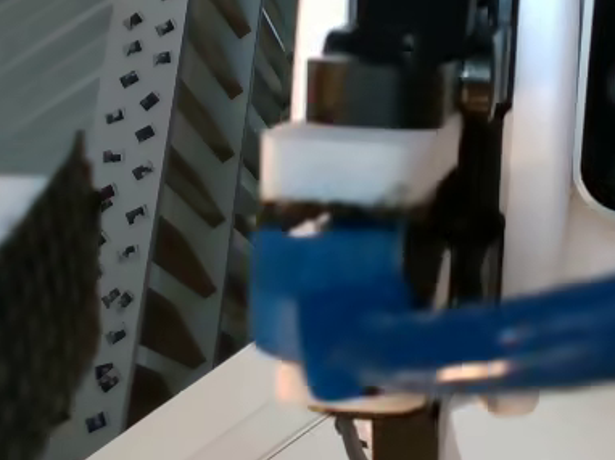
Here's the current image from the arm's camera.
- Give the depth of the spot at (70, 20) relative to the camera. I need it in m.
- Approximately 3.63 metres.
- Guess how far the spot at (5, 82) is from the lens. I need it in m.
- Approximately 3.61 metres.
- How far back from the lens is the spot at (65, 49)? I need it in m.
- Approximately 3.61 metres.
- How much distance separates the camera from the spot at (68, 78)? I need it in m.
- Approximately 3.58 metres.
